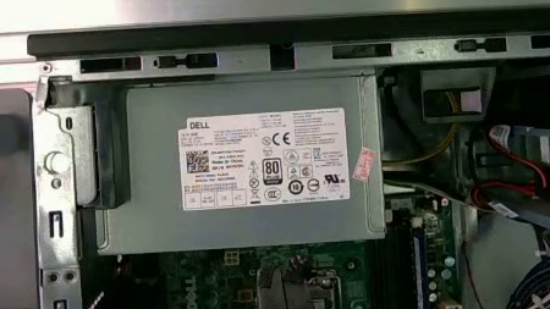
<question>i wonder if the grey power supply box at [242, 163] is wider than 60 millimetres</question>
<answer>Yes</answer>
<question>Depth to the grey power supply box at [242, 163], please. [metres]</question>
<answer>0.22 metres</answer>
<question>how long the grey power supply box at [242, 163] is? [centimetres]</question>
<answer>12 centimetres</answer>
